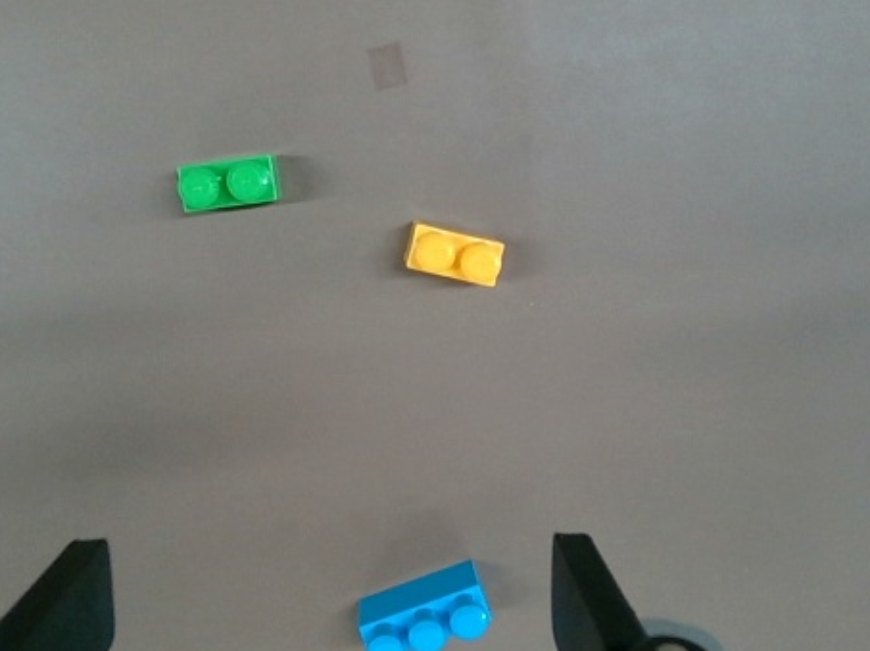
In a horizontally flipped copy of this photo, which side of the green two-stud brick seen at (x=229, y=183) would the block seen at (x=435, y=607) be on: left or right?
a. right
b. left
b
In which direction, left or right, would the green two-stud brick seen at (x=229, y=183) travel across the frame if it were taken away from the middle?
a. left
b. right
a
